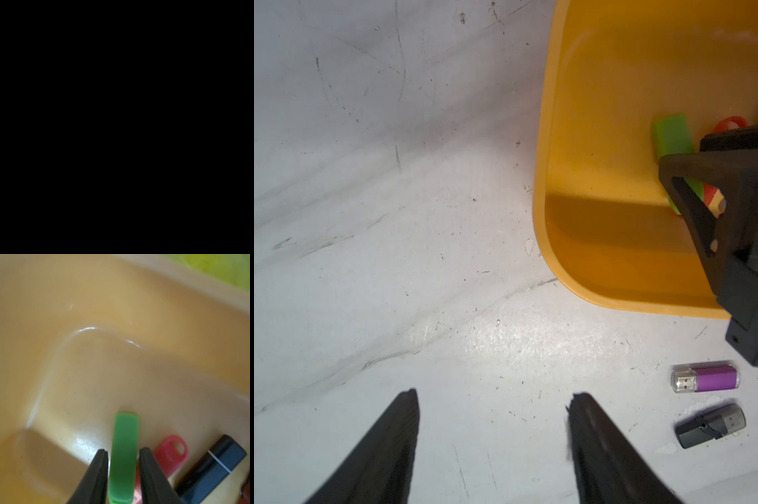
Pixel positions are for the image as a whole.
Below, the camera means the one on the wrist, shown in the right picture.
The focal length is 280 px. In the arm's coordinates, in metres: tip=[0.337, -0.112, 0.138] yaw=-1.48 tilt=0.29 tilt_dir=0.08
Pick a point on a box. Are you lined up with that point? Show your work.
Box: at (542, 196)
Where the gripper would land: (499, 289)
Error right in the picture: about 0.021 m
Error up in the picture: about 0.065 m
Picture right, in the arm's axes = (cos(yaw), sin(yaw)) = (cos(-1.48), sin(-1.48)) = (0.091, -0.996)
Picture up, in the arm's axes = (-sin(yaw), cos(yaw)) = (0.996, 0.091)
Move = error right * picture right + error up * picture up = 0.021 * (0.091, -0.996) + 0.065 * (0.996, 0.091) = (0.067, -0.015) m
Target = tip + move = (0.337, -0.112) + (0.067, -0.015) = (0.404, -0.127) m
Length of the move = sqrt(0.067^2 + (-0.015)^2) = 0.069 m
Lined up (within 0.02 m)? 0.069 >= 0.02, so no
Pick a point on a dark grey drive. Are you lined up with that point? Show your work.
Dark grey drive: at (710, 425)
Where the gripper would land: (499, 289)
Error right in the picture: about 0.171 m
Error up in the picture: about -0.107 m
Picture right, in the arm's axes = (cos(yaw), sin(yaw)) = (cos(-1.48), sin(-1.48)) = (0.091, -0.996)
Picture up, in the arm's axes = (-sin(yaw), cos(yaw)) = (0.996, 0.091)
Move = error right * picture right + error up * picture up = 0.171 * (0.091, -0.996) + (-0.107) * (0.996, 0.091) = (-0.091, -0.180) m
Target = tip + move = (0.337, -0.112) + (-0.091, -0.180) = (0.246, -0.292) m
Length of the move = sqrt((-0.091)^2 + (-0.180)^2) = 0.202 m
Lined up (within 0.02 m)? 0.202 >= 0.02, so no
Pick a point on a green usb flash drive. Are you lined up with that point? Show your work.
Green usb flash drive: at (671, 133)
Where the gripper would land: (499, 289)
Error right in the picture: about 0.109 m
Error up in the picture: about 0.101 m
Picture right, in the arm's axes = (cos(yaw), sin(yaw)) = (cos(-1.48), sin(-1.48)) = (0.091, -0.996)
Picture up, in the arm's axes = (-sin(yaw), cos(yaw)) = (0.996, 0.091)
Move = error right * picture right + error up * picture up = 0.109 * (0.091, -0.996) + 0.101 * (0.996, 0.091) = (0.111, -0.099) m
Target = tip + move = (0.337, -0.112) + (0.111, -0.099) = (0.448, -0.211) m
Length of the move = sqrt(0.111^2 + (-0.099)^2) = 0.149 m
Lined up (within 0.02 m)? 0.149 >= 0.02, so no
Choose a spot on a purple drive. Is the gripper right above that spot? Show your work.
Purple drive: at (710, 377)
Where the gripper would land: (499, 289)
Error right in the picture: about 0.166 m
Error up in the picture: about -0.066 m
Picture right, in the arm's axes = (cos(yaw), sin(yaw)) = (cos(-1.48), sin(-1.48)) = (0.091, -0.996)
Picture up, in the arm's axes = (-sin(yaw), cos(yaw)) = (0.996, 0.091)
Move = error right * picture right + error up * picture up = 0.166 * (0.091, -0.996) + (-0.066) * (0.996, 0.091) = (-0.051, -0.171) m
Target = tip + move = (0.337, -0.112) + (-0.051, -0.171) = (0.286, -0.283) m
Length of the move = sqrt((-0.051)^2 + (-0.171)^2) = 0.178 m
Lined up (within 0.02 m)? 0.178 >= 0.02, so no
